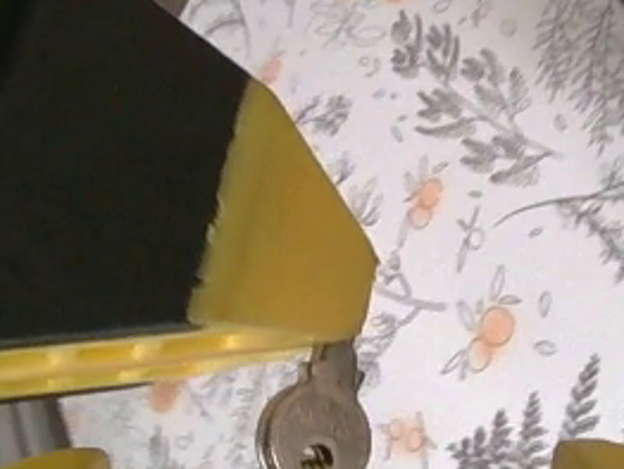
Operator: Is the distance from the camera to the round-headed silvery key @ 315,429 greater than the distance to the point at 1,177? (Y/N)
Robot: Y.
